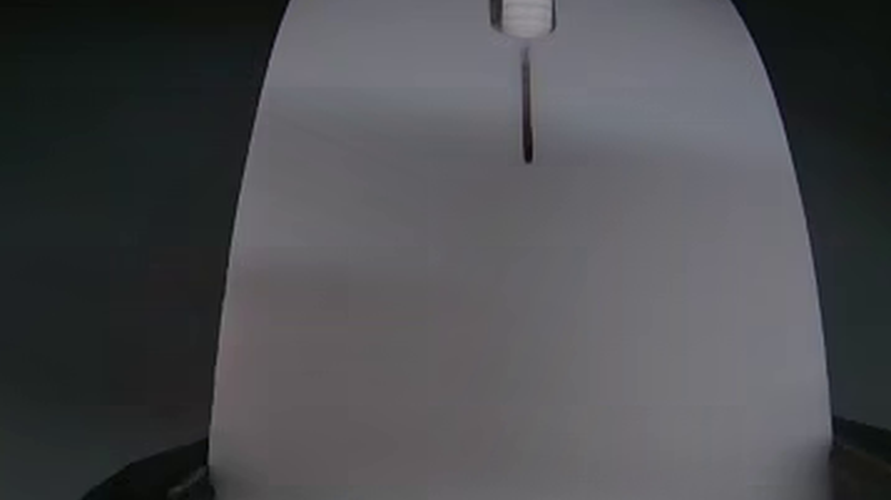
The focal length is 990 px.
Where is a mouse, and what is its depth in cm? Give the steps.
Location: (518, 446)
Opposite edges: (215, 374), (825, 374)
Size in the image = 825 - 215 = 610 px
Real size ≈ 5.6 cm
Depth = focal length * real size / size in the image = 990 * 5.6 / 610 = 9.1 cm
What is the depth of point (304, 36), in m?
0.114
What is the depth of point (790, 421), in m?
0.088
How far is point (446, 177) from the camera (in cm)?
9.9
